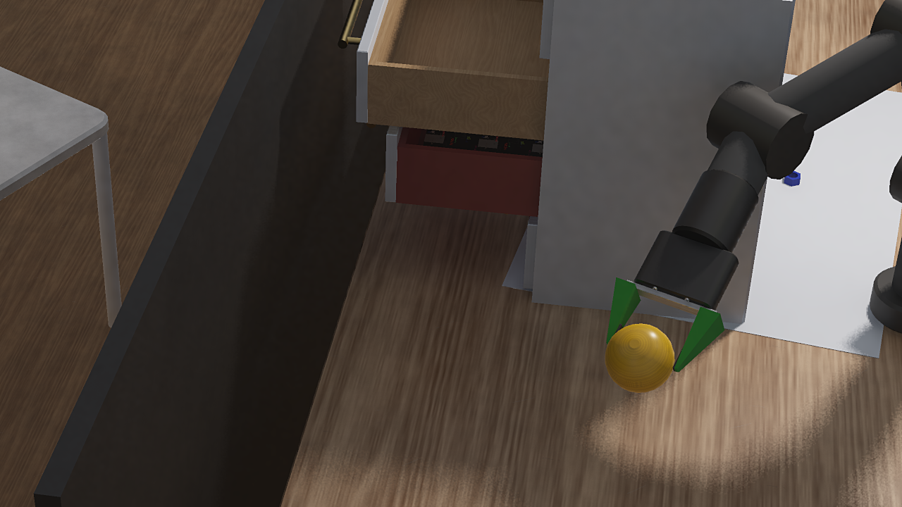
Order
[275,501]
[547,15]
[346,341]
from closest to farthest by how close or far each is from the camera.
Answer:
1. [547,15]
2. [346,341]
3. [275,501]

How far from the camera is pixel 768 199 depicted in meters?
2.36

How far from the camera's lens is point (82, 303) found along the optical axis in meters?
3.68

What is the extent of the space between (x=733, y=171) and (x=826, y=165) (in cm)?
59.2

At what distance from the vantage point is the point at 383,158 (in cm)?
287.6

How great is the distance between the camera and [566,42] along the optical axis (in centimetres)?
197.3

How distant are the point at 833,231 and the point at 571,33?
1.708ft

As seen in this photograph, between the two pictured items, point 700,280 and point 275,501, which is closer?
point 700,280

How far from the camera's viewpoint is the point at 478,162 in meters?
2.09

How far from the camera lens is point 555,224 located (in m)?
2.11

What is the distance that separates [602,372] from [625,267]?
127 millimetres

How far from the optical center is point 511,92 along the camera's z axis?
2.03m

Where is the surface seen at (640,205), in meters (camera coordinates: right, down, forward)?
(0.205, -0.052, 2.078)

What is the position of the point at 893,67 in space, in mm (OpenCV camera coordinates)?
(434, -183, 1881)

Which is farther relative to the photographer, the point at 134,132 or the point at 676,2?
the point at 134,132

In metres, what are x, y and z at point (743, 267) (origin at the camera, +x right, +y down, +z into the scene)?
(0.322, 0.015, 2.109)

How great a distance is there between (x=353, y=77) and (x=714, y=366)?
682 mm

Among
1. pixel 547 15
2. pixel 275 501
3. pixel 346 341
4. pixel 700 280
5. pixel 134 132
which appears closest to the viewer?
pixel 700 280

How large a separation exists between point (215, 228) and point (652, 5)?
503 mm

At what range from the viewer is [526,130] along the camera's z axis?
2058 millimetres

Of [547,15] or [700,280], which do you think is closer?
[700,280]

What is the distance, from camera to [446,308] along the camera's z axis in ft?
7.09

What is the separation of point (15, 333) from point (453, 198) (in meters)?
1.71
